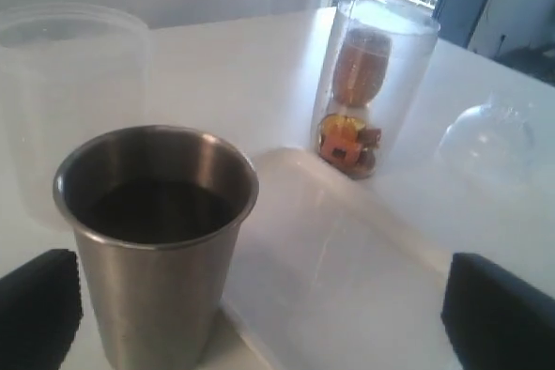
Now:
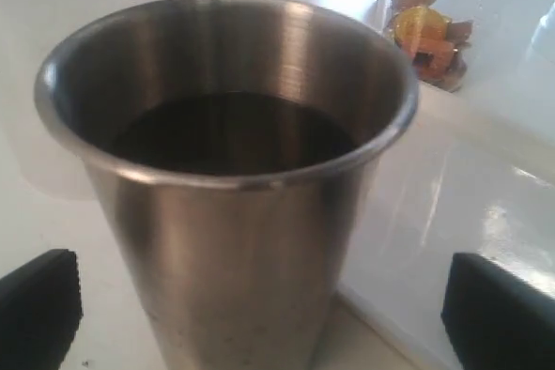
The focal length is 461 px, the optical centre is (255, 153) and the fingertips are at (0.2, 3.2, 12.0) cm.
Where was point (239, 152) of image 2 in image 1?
[166, 218]
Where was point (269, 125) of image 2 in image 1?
[189, 201]
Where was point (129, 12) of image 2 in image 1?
[105, 136]
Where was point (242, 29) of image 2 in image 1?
[173, 145]
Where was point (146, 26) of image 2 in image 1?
[114, 143]
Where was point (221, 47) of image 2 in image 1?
[160, 154]
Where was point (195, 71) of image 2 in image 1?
[143, 166]
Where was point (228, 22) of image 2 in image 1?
[164, 141]
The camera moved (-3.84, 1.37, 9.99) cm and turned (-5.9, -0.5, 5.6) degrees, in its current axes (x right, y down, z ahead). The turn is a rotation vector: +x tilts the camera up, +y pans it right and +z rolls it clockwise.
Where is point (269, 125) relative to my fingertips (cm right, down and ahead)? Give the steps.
Same point in image 1: (189, 201)
Lens distortion: small
With the camera's turn undone = (189, 201) rotated by (5.9, 0.5, -5.6) degrees = (196, 159)
Parallax in x = 196 - 269 = -73 px
Pixels from centre = 196 - 255 = -59 px
Depth = (focal length * move right - pixels from centre * move ahead) / parallax = (461 * (-3.84) - (-59) * 9.99) / (-73) = (-1770.24 - (-589.41)) / (-73) = -1180.83 / (-73) = 16.2 cm
Right of the camera = (x - centre x) * depth / focal length = (269 - 255) * 16.2 / 461 = 0.5 cm
Down from the camera = (y - centre y) * depth / focal length = (125 - 153) * 16.2 / 461 = -1.0 cm
From the fingertips = (right, down, depth) - fingertips = (0.5, -1.0, 16.2) - (0.2, 3.2, 12.0) = (0.3, -4.2, 4.2) cm
Between the fingers? no
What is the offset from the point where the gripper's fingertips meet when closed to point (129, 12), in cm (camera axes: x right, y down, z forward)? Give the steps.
Same point in image 1: (105, 136)
Lens distortion: small
With the camera's turn undone = (105, 136) rotated by (5.9, 0.5, -5.6) degrees = (105, 103)
Parallax in y = 103 - 12 = 91 px
Pixels from centre = 103 - 153 = -50 px
Depth = (focal length * move down - pixels from centre * move ahead) / parallax = (461 * 1.37 - (-50) * 9.99) / 91 = (631.57 - (-499.5)) / 91 = 1131.07 / 91 = 12.4 cm
Right of the camera = (x - centre x) * depth / focal length = (129 - 255) * 12.4 / 461 = -3.4 cm
Down from the camera = (y - centre y) * depth / focal length = (12 - 153) * 12.4 / 461 = -3.8 cm
From the fingertips = (right, down, depth) - fingertips = (-3.4, -3.8, 12.4) - (0.2, 3.2, 12.0) = (-3.6, -7.0, 0.4) cm
Between the fingers? no
